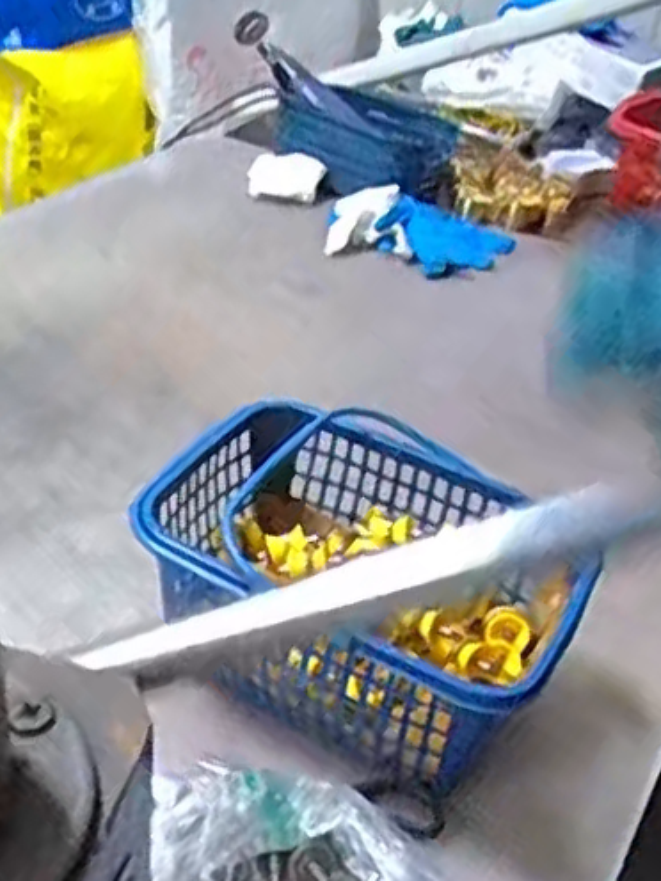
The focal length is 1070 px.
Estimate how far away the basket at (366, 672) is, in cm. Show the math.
Endpoints: (162, 469), (541, 691)
Real size ~ 26.1 cm
Size in pixels = sqrt((541 - 162)**2 + (691 - 469)**2) = 439 px
Depth = focal length * real size / size in pixels = 1070 * 26.1 / 439 = 63.6 cm
